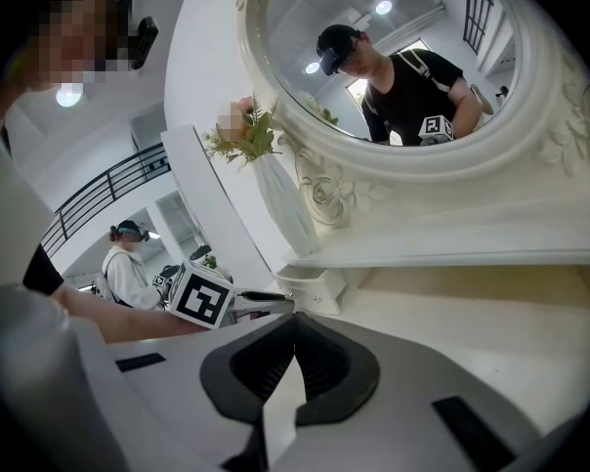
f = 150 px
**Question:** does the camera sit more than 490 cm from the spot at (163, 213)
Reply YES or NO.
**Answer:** NO

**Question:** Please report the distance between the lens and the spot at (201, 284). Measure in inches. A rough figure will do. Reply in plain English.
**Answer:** The spot at (201, 284) appears at a camera distance of 6 in.

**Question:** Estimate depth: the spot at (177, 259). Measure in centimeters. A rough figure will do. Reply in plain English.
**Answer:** Along the camera's viewing axis, the spot at (177, 259) is 219 cm out.

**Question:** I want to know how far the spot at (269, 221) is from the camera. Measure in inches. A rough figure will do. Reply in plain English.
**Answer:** The spot at (269, 221) lies at roughly 27 in from the camera.

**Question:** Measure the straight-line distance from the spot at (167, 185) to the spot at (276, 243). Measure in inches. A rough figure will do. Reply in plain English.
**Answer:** The straight-line distance between the spot at (167, 185) and the spot at (276, 243) is 113 in.

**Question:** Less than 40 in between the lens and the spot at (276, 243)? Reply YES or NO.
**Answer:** YES

